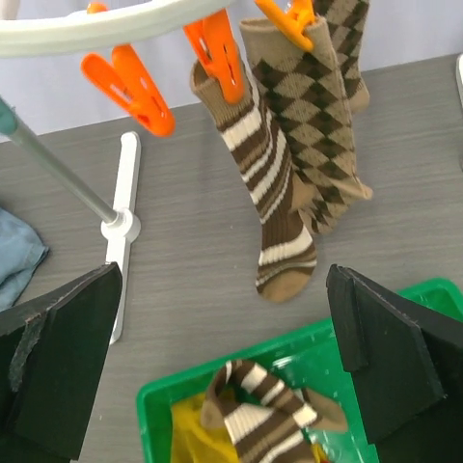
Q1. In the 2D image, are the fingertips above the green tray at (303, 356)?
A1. Yes

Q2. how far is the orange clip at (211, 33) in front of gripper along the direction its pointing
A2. Around 0.116 meters

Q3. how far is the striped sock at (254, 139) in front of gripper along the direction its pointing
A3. Around 0.138 meters

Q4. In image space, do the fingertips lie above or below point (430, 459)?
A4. Above

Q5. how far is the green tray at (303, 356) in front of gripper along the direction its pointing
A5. Around 0.094 meters

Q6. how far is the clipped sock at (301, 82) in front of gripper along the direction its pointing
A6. Around 0.168 meters

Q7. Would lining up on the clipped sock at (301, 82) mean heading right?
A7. Yes

